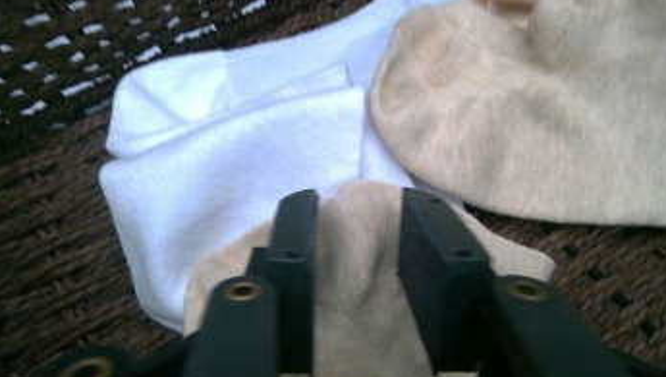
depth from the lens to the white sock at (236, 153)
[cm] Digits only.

12.5

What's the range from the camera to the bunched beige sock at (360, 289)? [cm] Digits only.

9.0

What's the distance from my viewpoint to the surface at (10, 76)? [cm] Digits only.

14.8

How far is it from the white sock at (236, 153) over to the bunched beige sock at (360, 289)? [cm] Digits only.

5.9

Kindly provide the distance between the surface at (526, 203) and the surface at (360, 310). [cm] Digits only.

8.6

